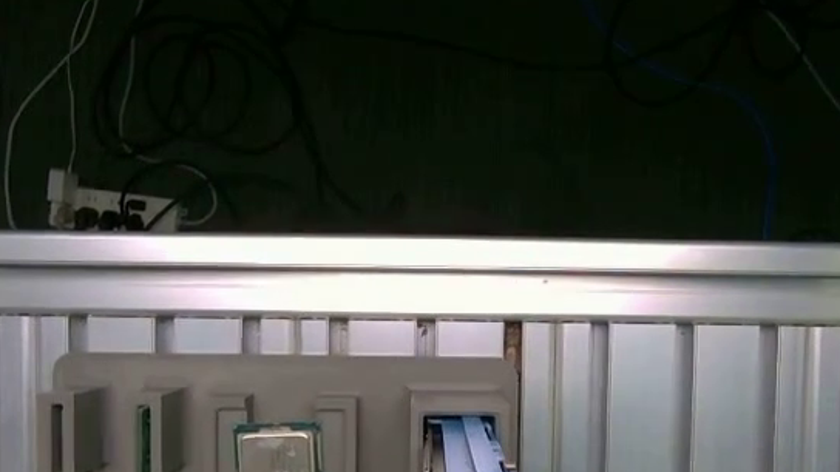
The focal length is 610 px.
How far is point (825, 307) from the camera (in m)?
0.283
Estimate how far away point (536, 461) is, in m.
0.284
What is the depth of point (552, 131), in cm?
111.6
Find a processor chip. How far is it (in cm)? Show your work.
Pixel: (277, 452)
Opposite edges: (236, 467), (318, 465)
Span in pixels = sqrt((318 - 236)^2 + (467 - 465)^2) = 82 px
Physical span: about 3.5 cm
Depth = focal length * physical span / span in pixels = 610 * 3.5 / 82 = 26.0 cm
